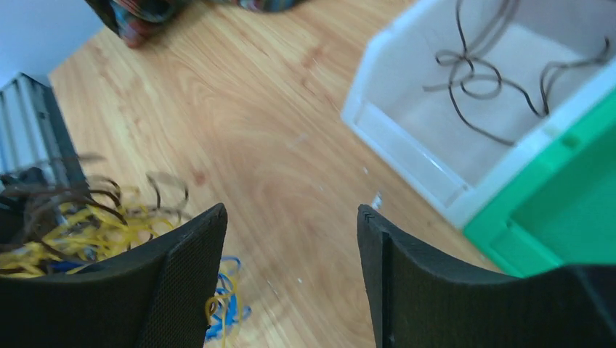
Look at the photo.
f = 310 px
If you stood in front of the camera, facing it, which way, left or right, would you turn your head to look straight at the green plastic bin near <544, 228>?
left
To centre the green plastic bin near <544, 228> in a zoomed-in view, which direction should the view window pan, left or right?
right
